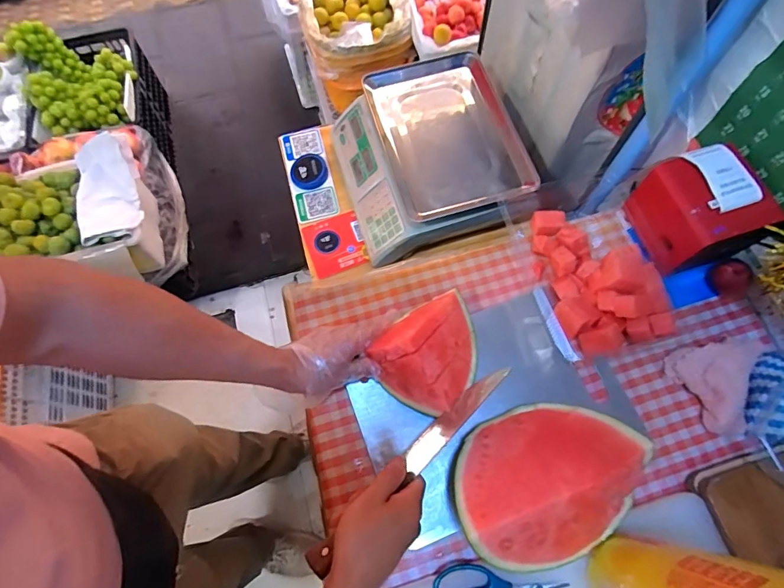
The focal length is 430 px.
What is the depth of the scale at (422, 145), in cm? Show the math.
Edge pixels: (345, 185), (514, 125)
True span ≈ 33.8 cm
Span in pixels = √((514 − 345)² + (185 − 125)²) = 179 px
Depth = focal length × true span / span in pixels = 430 × 33.8 / 179 = 81.2 cm
